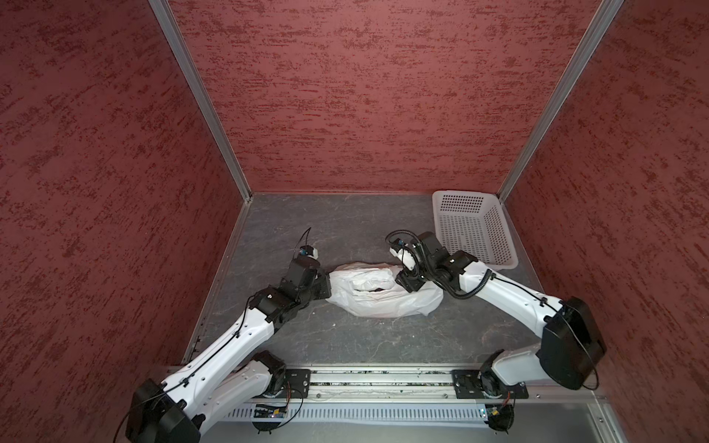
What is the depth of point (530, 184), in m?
1.08
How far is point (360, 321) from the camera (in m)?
0.87
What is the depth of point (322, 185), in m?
1.24
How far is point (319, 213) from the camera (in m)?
1.18
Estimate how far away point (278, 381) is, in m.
0.66
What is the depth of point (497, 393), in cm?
66.8
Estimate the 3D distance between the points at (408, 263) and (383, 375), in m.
0.33
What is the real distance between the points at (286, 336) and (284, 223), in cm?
46.5
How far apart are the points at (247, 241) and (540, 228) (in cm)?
114.3
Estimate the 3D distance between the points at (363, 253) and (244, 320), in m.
0.58
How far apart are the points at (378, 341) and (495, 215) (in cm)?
66.4
